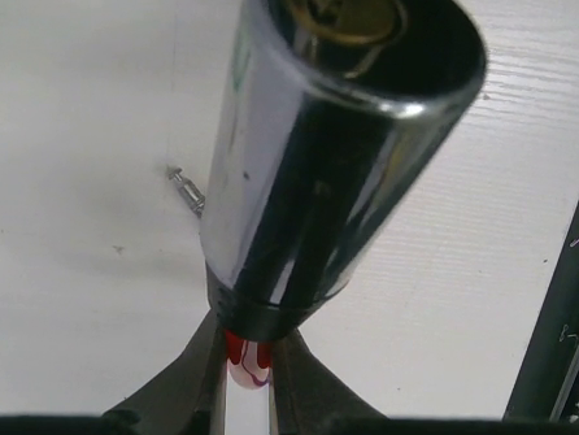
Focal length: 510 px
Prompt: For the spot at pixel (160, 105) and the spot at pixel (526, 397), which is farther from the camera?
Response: Probably the spot at pixel (526, 397).

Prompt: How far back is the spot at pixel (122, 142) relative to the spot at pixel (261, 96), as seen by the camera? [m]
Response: The spot at pixel (122, 142) is farther by 0.229 metres.

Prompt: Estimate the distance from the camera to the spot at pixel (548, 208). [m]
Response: Around 0.302 metres.

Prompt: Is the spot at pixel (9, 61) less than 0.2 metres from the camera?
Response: No.

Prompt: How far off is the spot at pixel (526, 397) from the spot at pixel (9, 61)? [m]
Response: My estimate is 0.392 metres.

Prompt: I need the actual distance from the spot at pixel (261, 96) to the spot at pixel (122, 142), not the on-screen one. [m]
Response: About 0.249 metres.

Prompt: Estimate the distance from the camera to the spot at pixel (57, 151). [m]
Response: 0.291 metres.

